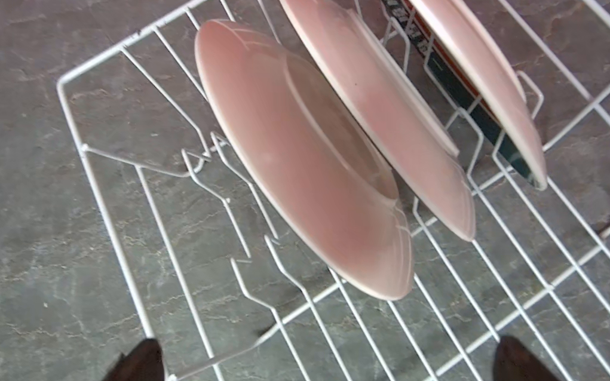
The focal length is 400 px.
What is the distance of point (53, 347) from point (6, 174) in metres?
0.16

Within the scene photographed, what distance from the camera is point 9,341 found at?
1.200 feet

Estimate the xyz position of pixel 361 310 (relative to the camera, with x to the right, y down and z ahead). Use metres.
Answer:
(0.045, 0.085, 0.328)

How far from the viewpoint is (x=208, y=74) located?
0.19 metres

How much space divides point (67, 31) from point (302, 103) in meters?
0.36

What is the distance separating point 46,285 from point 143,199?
103 mm

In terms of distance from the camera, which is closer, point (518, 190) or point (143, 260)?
point (518, 190)

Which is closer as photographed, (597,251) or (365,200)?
(365,200)

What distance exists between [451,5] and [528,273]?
21.8 cm

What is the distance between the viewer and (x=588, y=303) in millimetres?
304

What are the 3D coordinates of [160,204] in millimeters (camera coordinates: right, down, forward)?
(-130, 9, 375)

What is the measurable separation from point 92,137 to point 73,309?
147 millimetres

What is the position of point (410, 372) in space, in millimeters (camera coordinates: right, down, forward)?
(79, 124, 315)

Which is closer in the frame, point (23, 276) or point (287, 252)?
point (287, 252)

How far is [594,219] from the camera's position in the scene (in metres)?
0.32

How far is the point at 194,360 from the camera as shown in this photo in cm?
34.2

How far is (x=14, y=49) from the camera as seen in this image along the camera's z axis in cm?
43.6

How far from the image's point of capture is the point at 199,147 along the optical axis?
1.254 feet

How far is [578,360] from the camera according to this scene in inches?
11.72

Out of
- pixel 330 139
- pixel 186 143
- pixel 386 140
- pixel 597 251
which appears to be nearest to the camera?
pixel 386 140

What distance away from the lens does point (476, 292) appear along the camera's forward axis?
317mm

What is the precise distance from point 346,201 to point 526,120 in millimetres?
97

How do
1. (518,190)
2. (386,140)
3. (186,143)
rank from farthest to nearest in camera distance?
(186,143) → (518,190) → (386,140)
